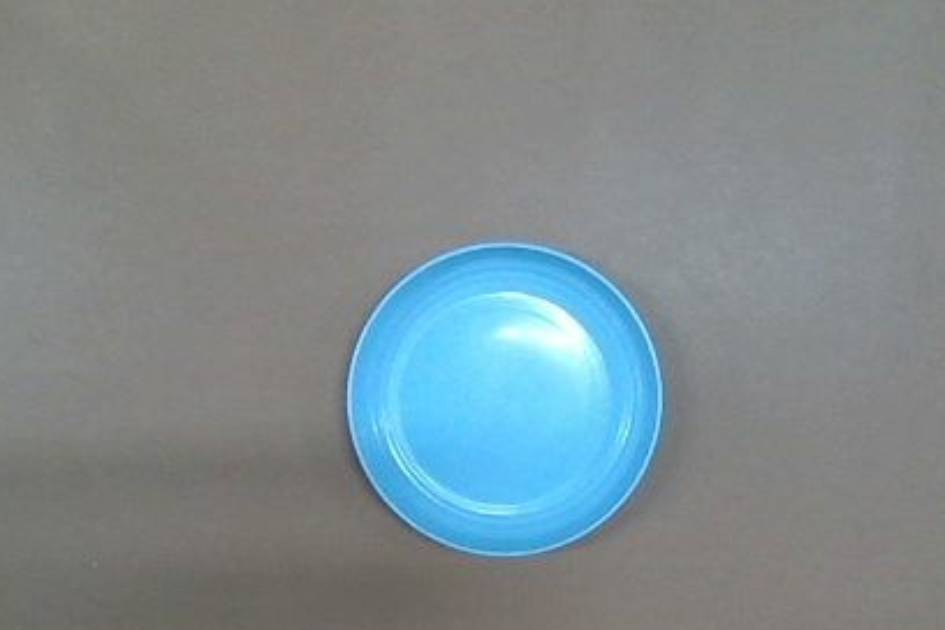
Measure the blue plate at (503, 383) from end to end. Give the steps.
True span: about 19.7 cm
Opposite edges: (348, 399), (661, 399)
Span in the image = 661 - 348 = 313 px
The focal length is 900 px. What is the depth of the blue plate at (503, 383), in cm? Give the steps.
Distance = focal length * true span / span in the image = 900 * 19.7 / 313 = 56.6 cm
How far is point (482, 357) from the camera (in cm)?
57.7
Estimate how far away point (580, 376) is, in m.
0.57
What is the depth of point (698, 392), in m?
0.58
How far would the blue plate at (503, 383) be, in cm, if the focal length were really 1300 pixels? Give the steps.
Distance = focal length * true span / span in the image = 1300 * 19.7 / 313 = 81.8 cm
